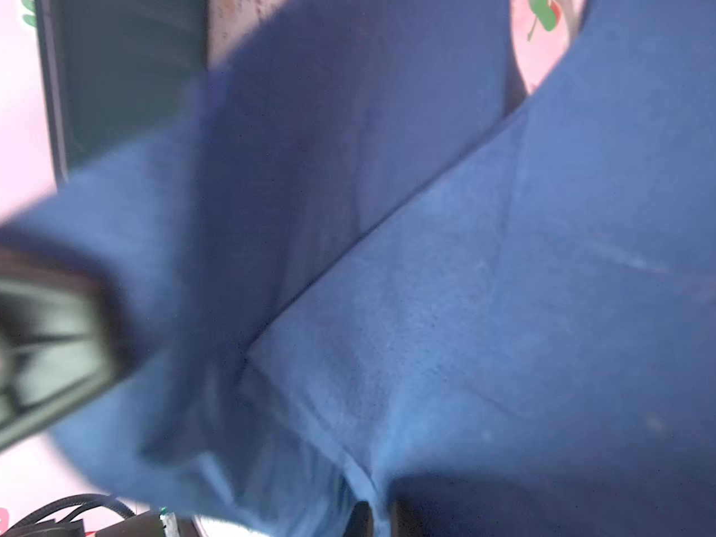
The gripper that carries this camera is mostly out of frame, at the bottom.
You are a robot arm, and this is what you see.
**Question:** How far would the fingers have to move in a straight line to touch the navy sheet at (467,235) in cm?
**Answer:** 7.1

